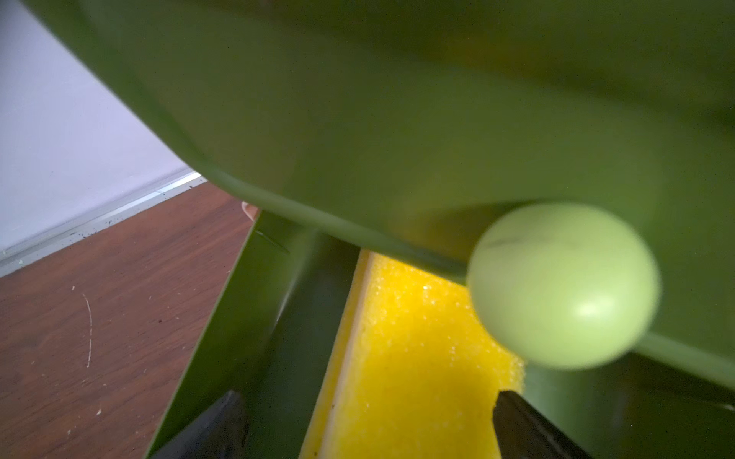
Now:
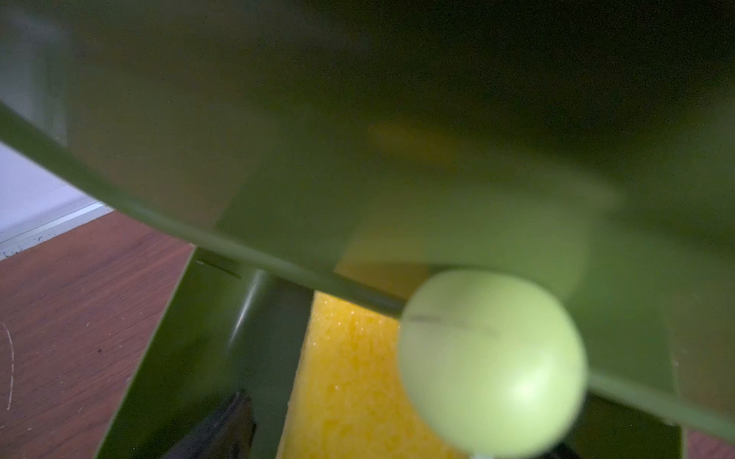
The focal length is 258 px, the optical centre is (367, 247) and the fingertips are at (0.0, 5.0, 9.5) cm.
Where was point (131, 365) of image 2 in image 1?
[186, 335]
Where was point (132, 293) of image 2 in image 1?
[187, 271]
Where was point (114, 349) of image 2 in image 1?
[172, 320]
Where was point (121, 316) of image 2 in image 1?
[178, 292]
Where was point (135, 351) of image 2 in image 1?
[189, 323]
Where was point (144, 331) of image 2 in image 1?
[197, 305]
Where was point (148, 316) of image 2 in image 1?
[200, 292]
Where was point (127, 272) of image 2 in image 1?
[182, 253]
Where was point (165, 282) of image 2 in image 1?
[215, 262]
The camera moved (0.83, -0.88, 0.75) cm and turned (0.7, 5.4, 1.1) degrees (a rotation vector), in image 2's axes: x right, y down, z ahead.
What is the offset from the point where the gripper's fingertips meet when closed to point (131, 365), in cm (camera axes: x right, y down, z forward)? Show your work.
In image 1: (186, 335)
Lens distortion: small, but non-square pixels can throw off triangulation
Estimated depth ≈ 20.5 cm
Right of the camera ≈ -18.8 cm
Down from the camera ≈ 8.7 cm
Offset = (right, down, depth) - fingertips = (-18.8, 8.7, 20.5) - (0.0, 5.0, 9.5) = (-18.8, 3.7, 11.0) cm
Would closing now pinch that exact spot? no
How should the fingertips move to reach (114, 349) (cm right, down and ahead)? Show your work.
In image 1: (172, 320)
Lens distortion: small
Without the rotation = (172, 320) rotated by (-0.7, -5.4, -1.1) degrees = (132, 334)
Shift in x = 132 - 114 = 18 px
Pixels from centre = 132 - 367 = -235 px
Depth = (focal length * move right - pixels from centre * move ahead) / shift = (258 * 0.83 - (-235) * 0.75) / 18 = (214.14 - (-176.25)) / 18 = 390.39 / 18 = 21.7 cm
Right of the camera ≈ -21.4 cm
Down from the camera ≈ 7.9 cm
Offset = (right, down, depth) - fingertips = (-21.4, 7.9, 21.7) - (0.0, 5.0, 9.5) = (-21.4, 2.9, 12.2) cm
Would closing now pinch that exact spot? no
